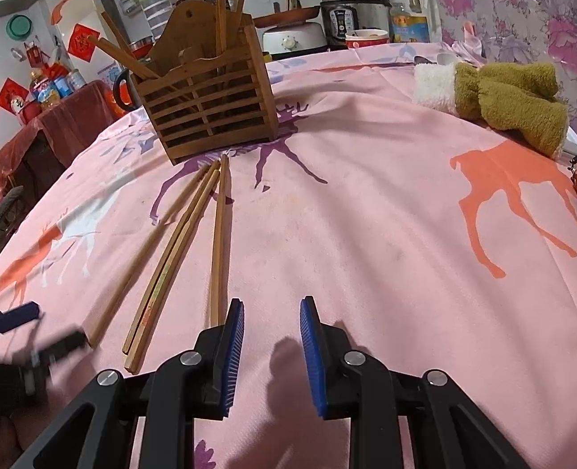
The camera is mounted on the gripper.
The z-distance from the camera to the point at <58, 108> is 116.6 cm.
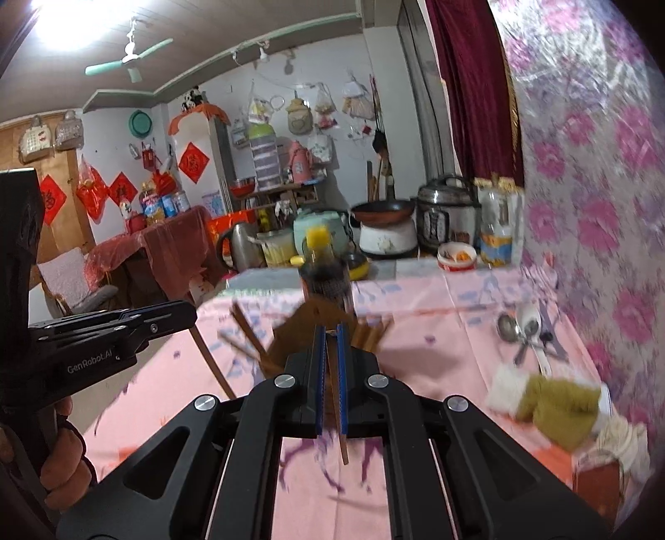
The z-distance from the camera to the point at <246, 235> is 105.5 cm.
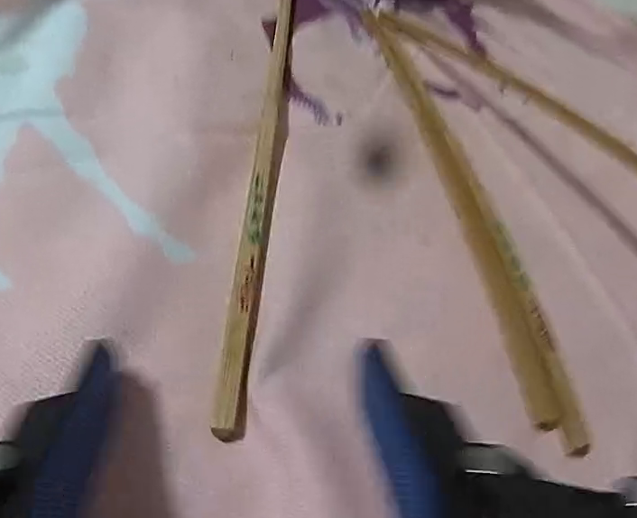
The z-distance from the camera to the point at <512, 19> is 31.1 cm.
